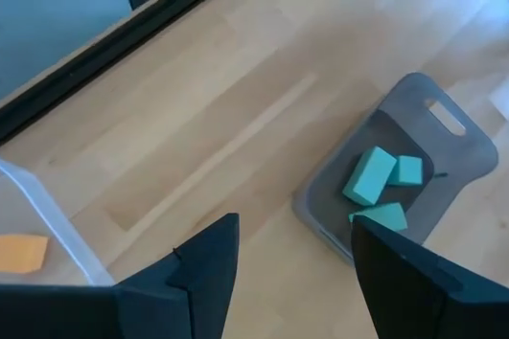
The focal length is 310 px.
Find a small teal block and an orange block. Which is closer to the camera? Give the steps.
Small teal block: at (362, 191), depth ~ 34.8 cm
Orange block: at (19, 249), depth ~ 27.9 cm
Compare the depths: 27.9 < 34.8
Closer: orange block
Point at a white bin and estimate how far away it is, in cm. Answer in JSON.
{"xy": [7, 205], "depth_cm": 30.6}
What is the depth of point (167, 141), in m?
0.35
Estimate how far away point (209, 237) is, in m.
0.09
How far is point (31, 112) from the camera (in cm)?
31.2
